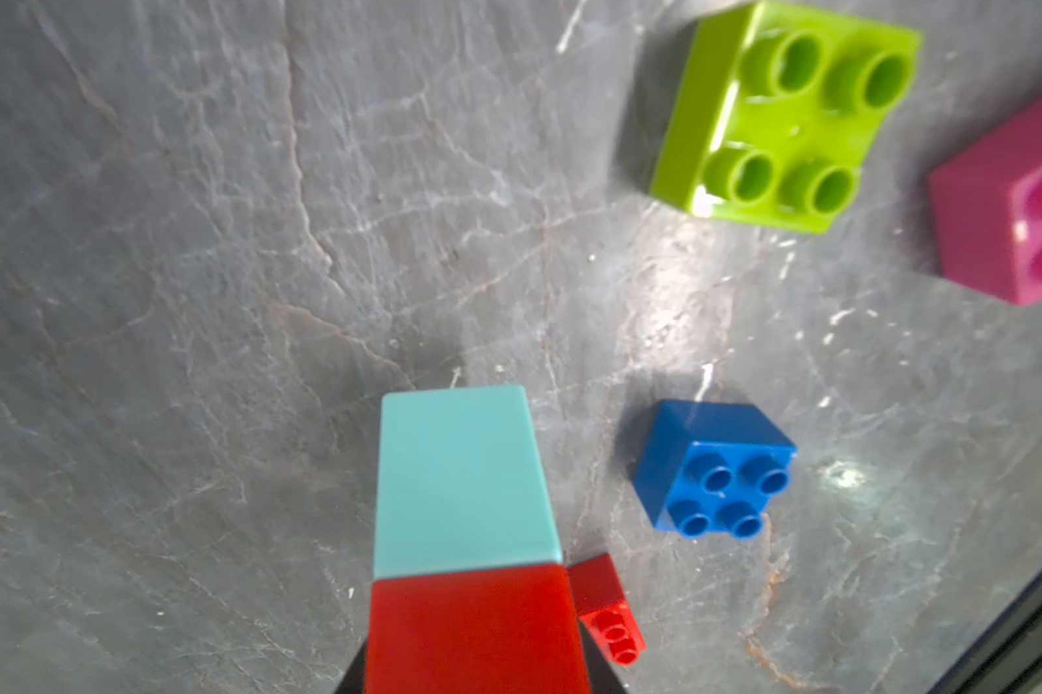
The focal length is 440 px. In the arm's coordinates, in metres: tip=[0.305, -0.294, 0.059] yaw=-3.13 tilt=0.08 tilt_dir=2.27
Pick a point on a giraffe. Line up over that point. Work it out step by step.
Giraffe: at (464, 480)
Going straight down, the gripper lands at: (468, 468)
Error right in the image ≈ -0.002 m
Error up in the image ≈ 0.034 m (as if seen from straight overhead; perspective puts the point's pixel below the landing spot)
Image right, in the arm's axes = (cos(yaw), sin(yaw)) = (cos(-3.13), sin(-3.13)) = (-1.000, -0.012)
Image up, in the arm's axes = (-sin(yaw), cos(yaw)) = (0.012, -1.000)
Move = error right × image right + error up × image up = -0.002 × (-1.000, -0.012) + 0.034 × (0.012, -1.000) = (0.002, -0.034) m
Goal = tip + move = (0.305, -0.294) + (0.002, -0.034) = (0.307, -0.328) m
Distance to move = √(0.002² + (-0.034)²) = 0.034 m
Lined up before the move (within 0.02 m)? 0.034 ≥ 0.02, so no
